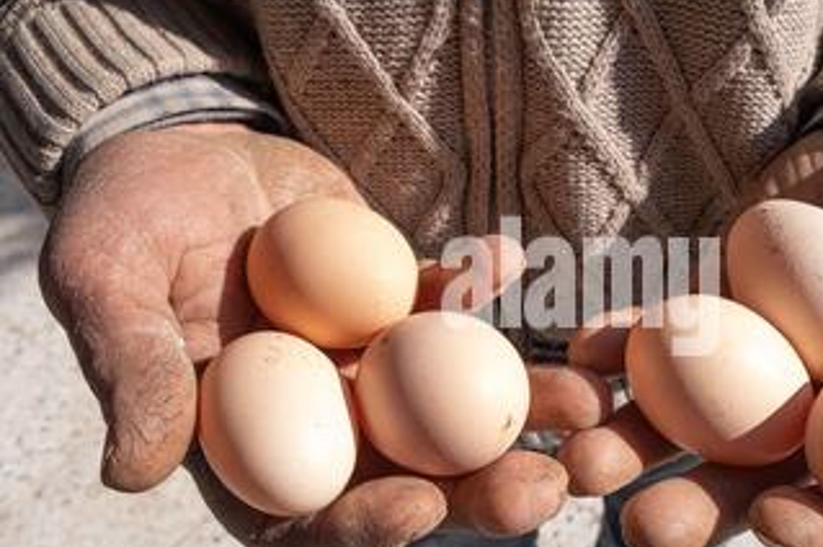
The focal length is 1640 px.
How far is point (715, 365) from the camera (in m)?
0.478
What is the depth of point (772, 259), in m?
0.498
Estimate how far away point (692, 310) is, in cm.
48.9
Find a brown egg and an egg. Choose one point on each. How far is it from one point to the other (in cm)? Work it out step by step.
Brown egg: pixel (718, 380), depth ≈ 47.7 cm
Egg: pixel (277, 424), depth ≈ 46.6 cm
Offset in the image plane ≈ 12.7 cm
Depth offset = 47.7 - 46.6 = 1.1 cm
Distance = sqrt(offset in the image plane^2 + depth offset^2) = sqrt(12.7^2 + 1.1^2) = 12.7 cm
